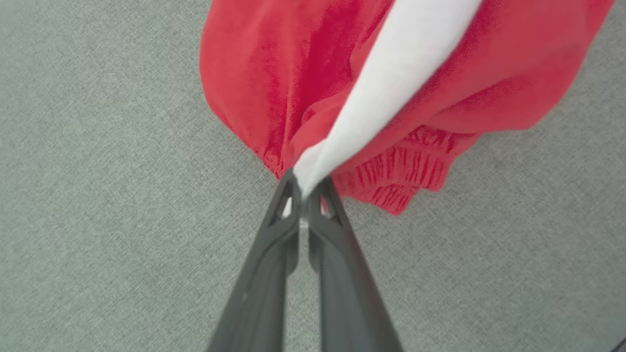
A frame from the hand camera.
i need the depth for the spot at (12, 106)
Answer in centimeters. Roughly is fine. 21 cm
Give an estimate of the distance between the spot at (243, 105) and the spot at (622, 96). Answer in centimeters. Roughly is fine. 19 cm
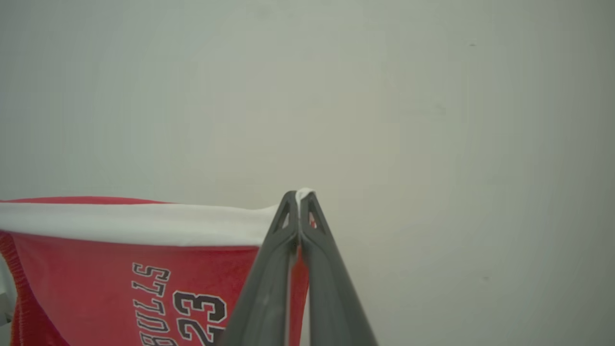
i need the depth for the spot at (426, 18)
Answer in centimeters. Roughly is fine. 35 cm
Give an estimate of the distance between the spot at (382, 38) and the spot at (448, 38). Answer in centimeters. Roughly is fine. 10 cm
